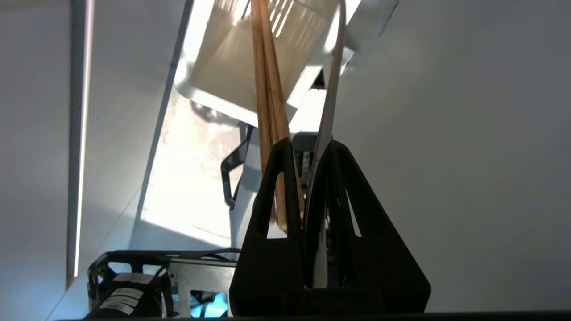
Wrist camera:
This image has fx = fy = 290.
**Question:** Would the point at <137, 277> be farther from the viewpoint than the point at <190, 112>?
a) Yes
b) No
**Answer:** b)

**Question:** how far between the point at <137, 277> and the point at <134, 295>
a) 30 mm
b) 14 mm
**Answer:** a)

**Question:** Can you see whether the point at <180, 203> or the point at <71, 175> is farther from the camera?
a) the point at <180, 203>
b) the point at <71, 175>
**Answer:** a)

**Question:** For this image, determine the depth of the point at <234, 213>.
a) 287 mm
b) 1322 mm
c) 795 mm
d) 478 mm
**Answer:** c)

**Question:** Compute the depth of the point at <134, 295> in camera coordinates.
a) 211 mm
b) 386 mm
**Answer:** b)

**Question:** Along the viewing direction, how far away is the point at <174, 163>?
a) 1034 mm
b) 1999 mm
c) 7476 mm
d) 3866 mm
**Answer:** a)

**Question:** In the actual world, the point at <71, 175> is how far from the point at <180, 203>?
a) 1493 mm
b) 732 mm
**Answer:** b)

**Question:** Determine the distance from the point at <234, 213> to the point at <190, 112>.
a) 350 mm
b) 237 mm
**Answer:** a)

